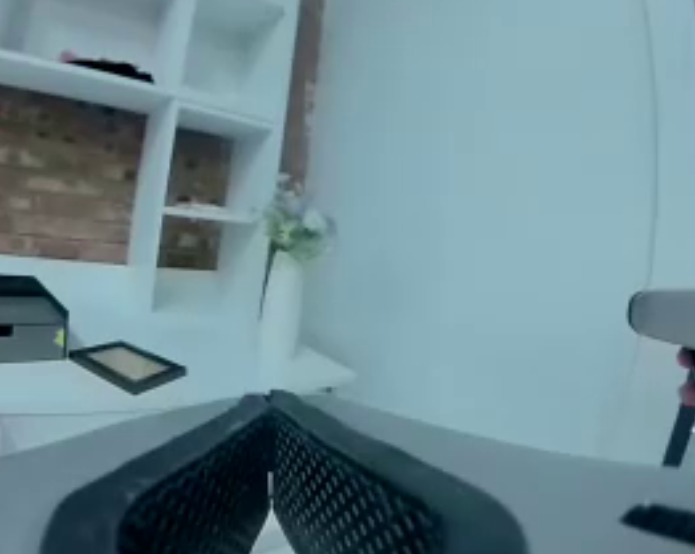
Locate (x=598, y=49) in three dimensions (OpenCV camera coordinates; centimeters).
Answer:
(54.0, -43.4, 70.8)

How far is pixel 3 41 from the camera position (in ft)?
1.944

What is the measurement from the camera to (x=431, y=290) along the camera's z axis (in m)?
1.029

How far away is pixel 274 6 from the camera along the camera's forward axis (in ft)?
2.868

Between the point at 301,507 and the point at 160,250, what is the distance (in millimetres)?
1121

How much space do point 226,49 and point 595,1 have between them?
963 millimetres

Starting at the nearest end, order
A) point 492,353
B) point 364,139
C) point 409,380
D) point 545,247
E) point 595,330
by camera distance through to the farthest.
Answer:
1. point 595,330
2. point 545,247
3. point 492,353
4. point 409,380
5. point 364,139

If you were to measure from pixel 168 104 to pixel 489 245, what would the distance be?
2.571ft

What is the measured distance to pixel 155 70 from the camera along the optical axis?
0.794m

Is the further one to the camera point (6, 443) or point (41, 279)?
point (41, 279)

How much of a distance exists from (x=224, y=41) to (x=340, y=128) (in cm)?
46.7

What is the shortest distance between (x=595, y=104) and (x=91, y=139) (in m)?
1.198

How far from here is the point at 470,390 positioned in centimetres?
94.7

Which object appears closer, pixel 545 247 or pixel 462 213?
pixel 545 247

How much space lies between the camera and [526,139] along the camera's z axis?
842 millimetres

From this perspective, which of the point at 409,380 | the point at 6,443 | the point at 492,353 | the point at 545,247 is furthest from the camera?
the point at 409,380

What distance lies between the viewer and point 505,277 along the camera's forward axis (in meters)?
0.894

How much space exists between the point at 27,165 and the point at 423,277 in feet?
3.477

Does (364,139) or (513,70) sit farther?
(364,139)

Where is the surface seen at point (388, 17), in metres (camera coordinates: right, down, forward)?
(0.159, -0.788, 1.090)

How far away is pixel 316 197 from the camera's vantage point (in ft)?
4.385

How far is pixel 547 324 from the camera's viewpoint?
0.828 metres

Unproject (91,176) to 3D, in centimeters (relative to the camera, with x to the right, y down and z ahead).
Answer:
(-67.7, -25.3, 90.1)
